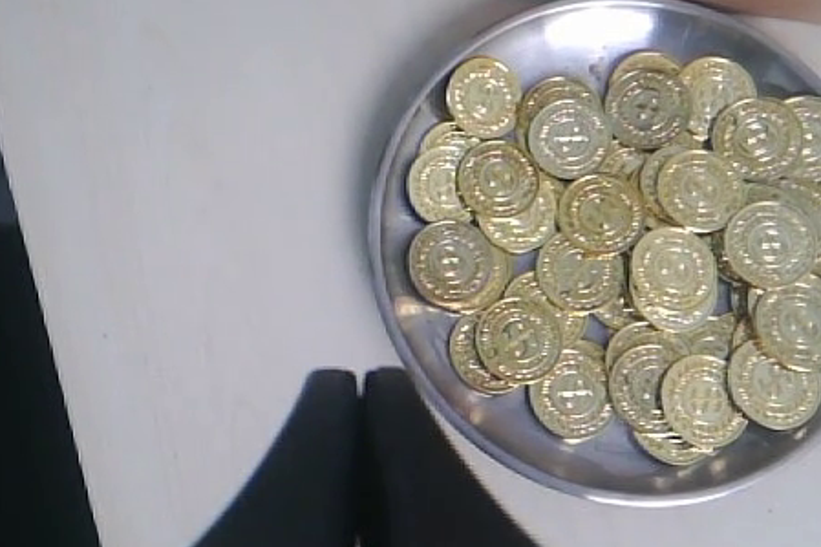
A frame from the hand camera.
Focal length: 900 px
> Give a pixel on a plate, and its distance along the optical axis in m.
(489, 423), 0.352 metres
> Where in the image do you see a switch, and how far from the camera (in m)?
not found
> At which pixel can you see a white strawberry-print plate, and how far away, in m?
not in the image
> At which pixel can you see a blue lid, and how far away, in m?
not in the image
